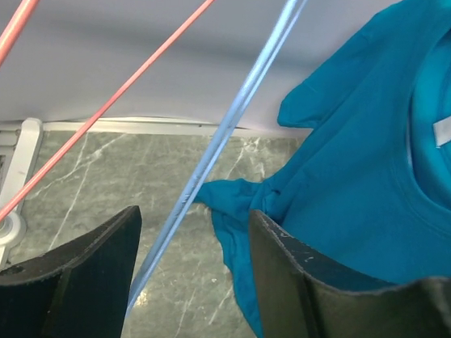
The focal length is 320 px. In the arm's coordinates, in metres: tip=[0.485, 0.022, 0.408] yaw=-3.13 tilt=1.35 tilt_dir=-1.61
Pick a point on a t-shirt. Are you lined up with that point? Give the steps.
T-shirt: pixel (347, 195)
Where the gripper would land, going straight down: (146, 297)
Error right in the image ≈ 0.195 m
Error up in the image ≈ 0.089 m
Image right, in the arm's axes = (cos(yaw), sin(yaw)) = (cos(-3.13), sin(-3.13)) = (-1.000, -0.012)
Image up, in the arm's axes = (-sin(yaw), cos(yaw)) = (0.012, -1.000)
Move = error right · image right + error up · image up = 0.195 · (-1.000, -0.012) + 0.089 · (0.012, -1.000) = (-0.194, -0.091) m
Goal = tip + move = (0.485, 0.022) + (-0.194, -0.091) = (0.291, -0.069) m
Distance to move = √((-0.194)² + (-0.091)²) = 0.214 m
Lined up (within 0.02 m)? 0.214 ≥ 0.02, so no
